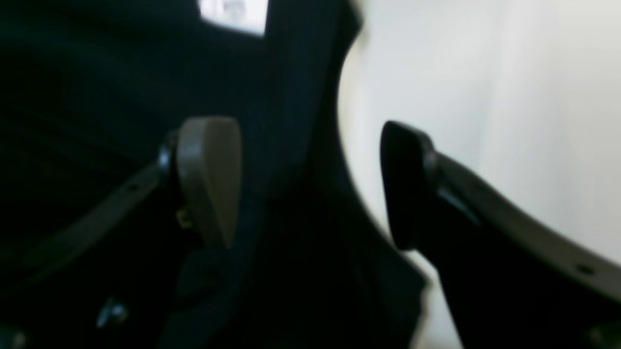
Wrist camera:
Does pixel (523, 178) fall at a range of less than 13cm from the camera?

No.

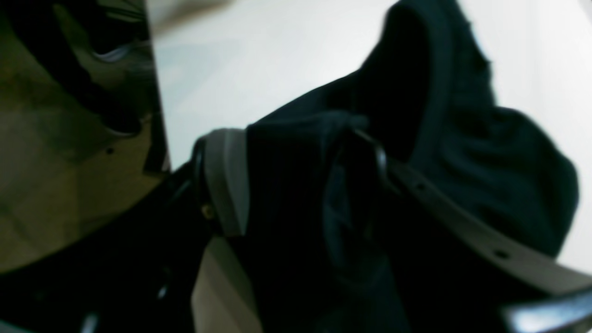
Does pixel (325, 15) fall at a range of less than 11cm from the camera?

No.

